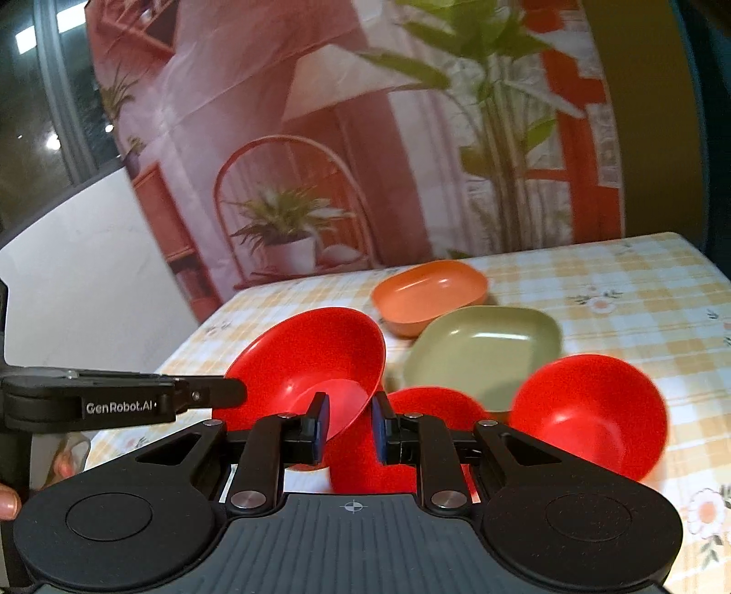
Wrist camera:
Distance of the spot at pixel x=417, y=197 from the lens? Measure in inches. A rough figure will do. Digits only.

25

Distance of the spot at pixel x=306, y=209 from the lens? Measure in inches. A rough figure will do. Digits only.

29

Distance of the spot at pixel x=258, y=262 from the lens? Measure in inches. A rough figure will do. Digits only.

35

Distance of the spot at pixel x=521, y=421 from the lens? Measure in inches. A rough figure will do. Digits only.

8

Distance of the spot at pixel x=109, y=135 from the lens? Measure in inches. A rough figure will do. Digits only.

34

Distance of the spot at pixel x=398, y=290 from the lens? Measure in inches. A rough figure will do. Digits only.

20

